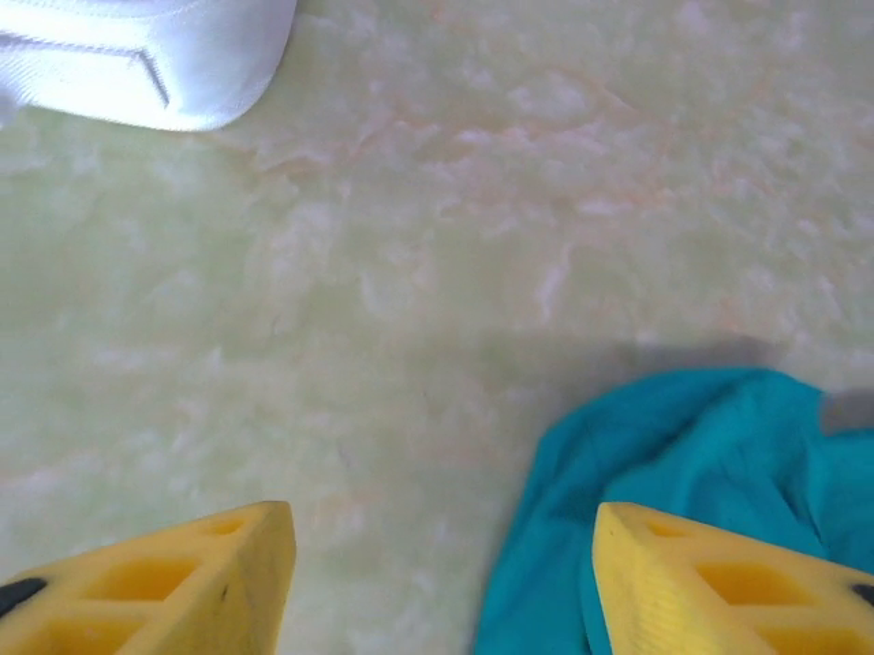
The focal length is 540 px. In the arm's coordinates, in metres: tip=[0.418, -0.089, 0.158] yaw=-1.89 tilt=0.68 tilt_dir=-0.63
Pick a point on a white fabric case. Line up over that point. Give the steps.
White fabric case: at (165, 64)
Going straight down, the gripper lands at: (364, 435)
Gap right in the image ≈ -0.076 m
Gap up in the image ≈ 0.125 m
Image right, in the arm's axes = (cos(yaw), sin(yaw)) = (cos(-1.89), sin(-1.89)) = (-0.314, -0.949)
Image up, in the arm's axes = (-sin(yaw), cos(yaw)) = (0.949, -0.314)
Move = gap right * image right + gap up * image up = -0.076 * (-0.314, -0.949) + 0.125 * (0.949, -0.314) = (0.142, 0.033) m
New position = tip + move = (0.418, -0.089) + (0.142, 0.033) = (0.560, -0.056) m
Length of the move = sqrt(0.142^2 + 0.033^2) = 0.146 m
Lined up before the move (within 0.02 m)? 0.146 >= 0.02, so no
